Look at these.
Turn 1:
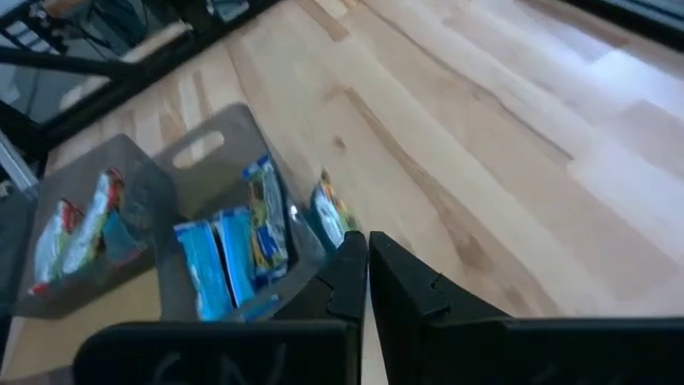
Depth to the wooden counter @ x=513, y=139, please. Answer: 29.9 centimeters
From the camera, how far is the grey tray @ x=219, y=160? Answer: 36.6 centimeters
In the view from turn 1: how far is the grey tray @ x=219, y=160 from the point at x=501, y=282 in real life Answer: 28.6 centimeters
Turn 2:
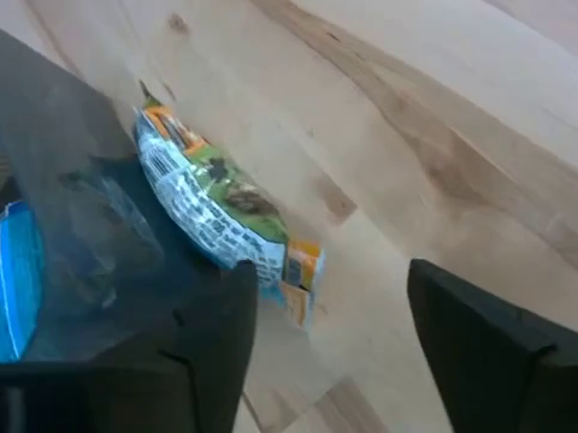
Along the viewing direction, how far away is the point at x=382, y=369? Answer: 13.6 centimeters
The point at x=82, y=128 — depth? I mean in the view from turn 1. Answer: 61.5 centimeters
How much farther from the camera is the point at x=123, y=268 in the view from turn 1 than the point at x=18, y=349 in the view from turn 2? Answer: 18.4 centimeters
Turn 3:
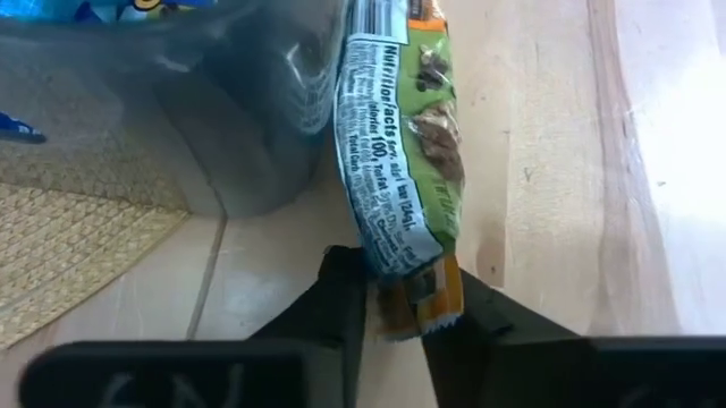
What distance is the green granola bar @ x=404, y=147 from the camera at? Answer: 8.9 centimeters
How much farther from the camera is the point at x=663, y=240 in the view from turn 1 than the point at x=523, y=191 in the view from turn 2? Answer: 9.7 centimeters
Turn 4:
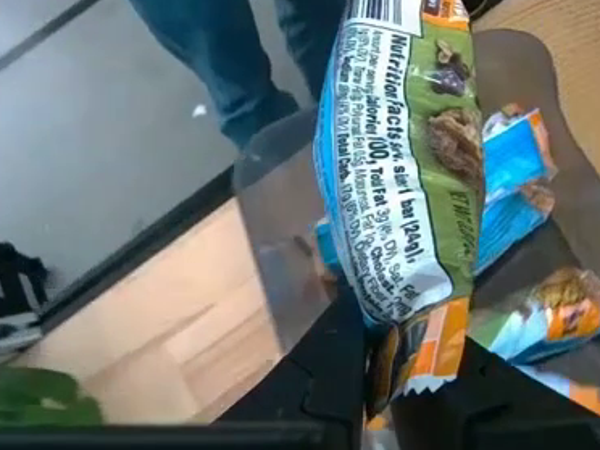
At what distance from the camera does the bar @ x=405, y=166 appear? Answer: 7.9 centimeters
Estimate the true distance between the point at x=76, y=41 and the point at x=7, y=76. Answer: 27.1 centimeters
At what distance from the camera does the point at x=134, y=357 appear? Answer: 29.9 centimeters
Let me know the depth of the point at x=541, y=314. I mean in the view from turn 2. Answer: 11.7 centimeters
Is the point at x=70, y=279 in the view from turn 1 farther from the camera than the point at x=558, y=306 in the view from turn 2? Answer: yes
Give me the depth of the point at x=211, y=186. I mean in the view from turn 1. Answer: 38.0 centimeters
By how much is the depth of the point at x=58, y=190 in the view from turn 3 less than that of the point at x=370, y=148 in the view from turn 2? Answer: 5.0 centimeters
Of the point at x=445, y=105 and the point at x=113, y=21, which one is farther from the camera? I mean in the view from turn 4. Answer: the point at x=113, y=21
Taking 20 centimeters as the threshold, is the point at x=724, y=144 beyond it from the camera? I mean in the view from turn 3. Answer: no
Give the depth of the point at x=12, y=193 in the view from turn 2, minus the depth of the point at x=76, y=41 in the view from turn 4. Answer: -158.7 centimeters
